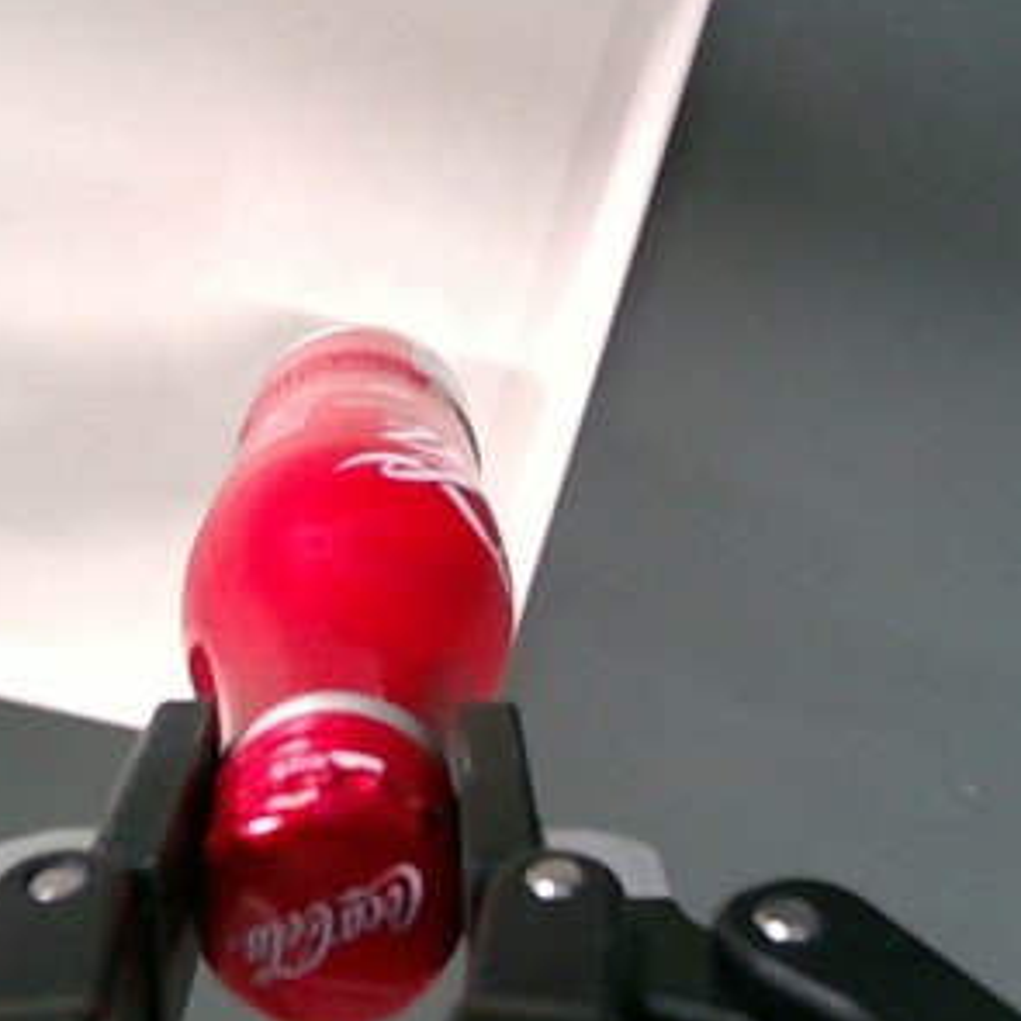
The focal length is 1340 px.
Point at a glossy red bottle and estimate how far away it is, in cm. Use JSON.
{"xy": [344, 572], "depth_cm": 16.4}
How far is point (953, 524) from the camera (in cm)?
38.8
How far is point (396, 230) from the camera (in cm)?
35.6
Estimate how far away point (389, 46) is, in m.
0.347
